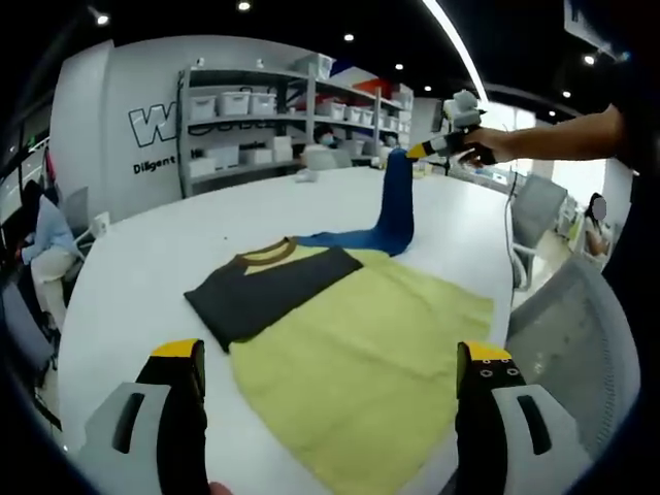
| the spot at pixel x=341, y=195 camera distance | 86.2 cm |
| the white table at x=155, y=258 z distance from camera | 39.2 cm |
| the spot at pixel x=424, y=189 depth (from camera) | 108.4 cm |
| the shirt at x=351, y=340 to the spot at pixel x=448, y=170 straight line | 224.4 cm |
